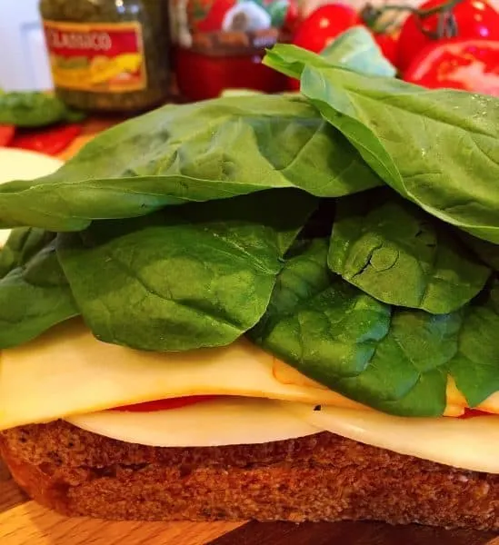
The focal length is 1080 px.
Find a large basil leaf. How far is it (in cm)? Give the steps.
Position in the image: (183, 270)
Edges: (77, 301), (315, 204)
Size in pixels = sqrt((315 - 77)^2 + (301 - 204)^2) = 257 px
Physical size ≈ 6.1 cm
Depth = focal length * physical size / size in pixels = 1080 * 6.1 / 257 = 25.6 cm
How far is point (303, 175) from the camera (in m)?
0.258
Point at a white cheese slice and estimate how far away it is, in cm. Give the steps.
Position in the image: (201, 424)
Edges: (70, 422), (314, 426)
Size in pixels = sqrt((314 - 70)^2 + (426 - 422)^2) = 244 px
Physical size ≈ 6.1 cm
Depth = focal length * physical size / size in pixels = 1080 * 6.1 / 244 = 27.0 cm
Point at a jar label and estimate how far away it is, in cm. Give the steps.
Position in the image: (96, 55)
Edges: (47, 46), (144, 65)
Size in pixels = sqrt((144 - 47)^2 + (65 - 46)^2) = 99 px
Physical size ≈ 4.7 cm
Depth = focal length * physical size / size in pixels = 1080 * 4.7 / 99 = 51.3 cm
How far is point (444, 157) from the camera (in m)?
0.253
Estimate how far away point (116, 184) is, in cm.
24.8
